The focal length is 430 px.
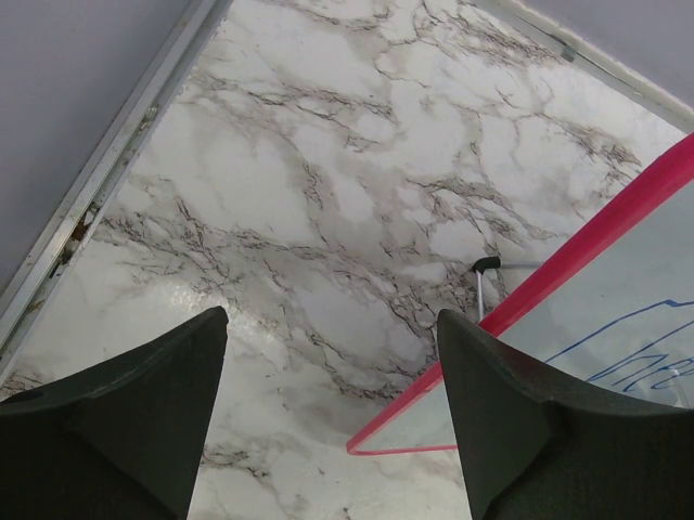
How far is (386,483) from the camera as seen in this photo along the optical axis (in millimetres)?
321

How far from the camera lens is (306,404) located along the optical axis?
1.038ft

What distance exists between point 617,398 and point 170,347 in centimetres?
9.7

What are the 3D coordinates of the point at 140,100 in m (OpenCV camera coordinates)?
(-0.172, -0.135, 0.344)

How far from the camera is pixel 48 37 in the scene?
262mm

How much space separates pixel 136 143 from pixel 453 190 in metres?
0.27

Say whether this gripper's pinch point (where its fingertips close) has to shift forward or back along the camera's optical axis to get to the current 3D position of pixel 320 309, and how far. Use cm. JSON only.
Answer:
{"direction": "forward", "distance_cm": 18.4}

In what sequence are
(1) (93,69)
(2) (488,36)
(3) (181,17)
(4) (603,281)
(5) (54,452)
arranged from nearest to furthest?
(5) (54,452), (4) (603,281), (1) (93,69), (3) (181,17), (2) (488,36)

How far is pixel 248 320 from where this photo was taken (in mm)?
317

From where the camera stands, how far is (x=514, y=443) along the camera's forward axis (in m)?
0.08

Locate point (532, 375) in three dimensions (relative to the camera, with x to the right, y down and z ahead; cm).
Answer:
(3.8, 2.3, 8.7)

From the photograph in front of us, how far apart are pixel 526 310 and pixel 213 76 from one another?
321mm

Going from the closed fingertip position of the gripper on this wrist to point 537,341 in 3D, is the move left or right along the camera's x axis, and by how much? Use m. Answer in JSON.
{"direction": "right", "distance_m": 0.072}

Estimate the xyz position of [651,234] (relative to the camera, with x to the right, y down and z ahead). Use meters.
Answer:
(0.072, -0.007, 0.100)

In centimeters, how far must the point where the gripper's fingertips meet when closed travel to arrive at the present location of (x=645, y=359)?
14.1

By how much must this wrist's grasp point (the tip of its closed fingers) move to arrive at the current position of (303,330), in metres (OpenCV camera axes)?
(-0.030, 0.031, 0.177)

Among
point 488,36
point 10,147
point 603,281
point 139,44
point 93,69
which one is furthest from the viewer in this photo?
point 488,36

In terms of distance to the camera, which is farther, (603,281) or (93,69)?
(93,69)

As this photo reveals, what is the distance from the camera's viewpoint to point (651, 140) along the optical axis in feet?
1.53

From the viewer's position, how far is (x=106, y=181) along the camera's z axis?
323mm

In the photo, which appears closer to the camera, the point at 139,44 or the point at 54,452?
the point at 54,452

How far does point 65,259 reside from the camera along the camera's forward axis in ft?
1.00

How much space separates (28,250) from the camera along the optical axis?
30.8cm

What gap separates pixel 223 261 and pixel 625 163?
42.3 cm

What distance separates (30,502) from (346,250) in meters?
0.29

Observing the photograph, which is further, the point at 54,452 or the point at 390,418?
the point at 390,418

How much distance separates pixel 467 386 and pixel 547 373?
27 millimetres
